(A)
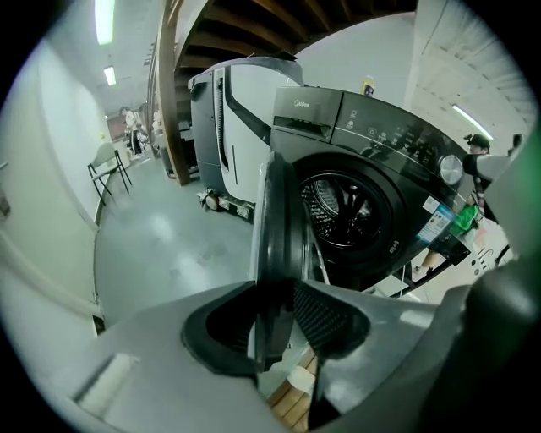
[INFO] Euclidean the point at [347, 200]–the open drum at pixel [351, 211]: 0.08 m
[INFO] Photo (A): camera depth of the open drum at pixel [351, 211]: 0.73 m
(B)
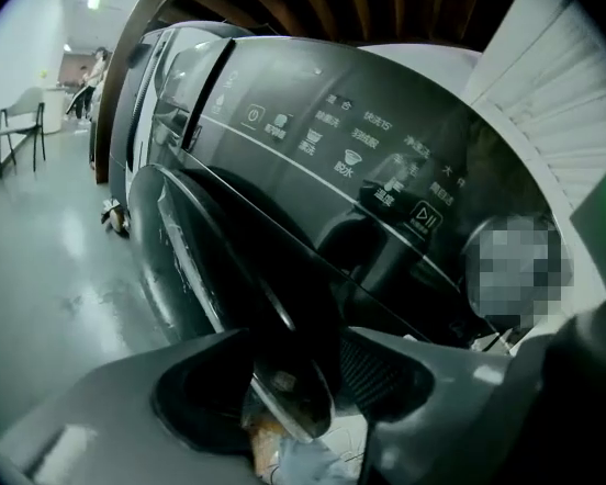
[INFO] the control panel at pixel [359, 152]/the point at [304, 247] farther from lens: The point at [304, 247]
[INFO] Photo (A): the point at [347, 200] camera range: 0.71 m
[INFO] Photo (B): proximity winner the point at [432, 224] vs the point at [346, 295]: The point at [432, 224]
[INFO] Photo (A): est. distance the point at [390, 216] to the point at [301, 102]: 0.38 m
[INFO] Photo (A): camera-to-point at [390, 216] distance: 0.27 m
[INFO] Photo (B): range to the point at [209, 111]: 0.12 m
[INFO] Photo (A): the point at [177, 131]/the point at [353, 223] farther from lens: The point at [177, 131]
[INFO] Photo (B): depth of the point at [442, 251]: 0.08 m
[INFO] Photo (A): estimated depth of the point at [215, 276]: 0.69 m
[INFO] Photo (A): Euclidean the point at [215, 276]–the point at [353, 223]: 0.89 m
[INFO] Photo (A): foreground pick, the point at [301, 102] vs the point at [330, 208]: The point at [301, 102]
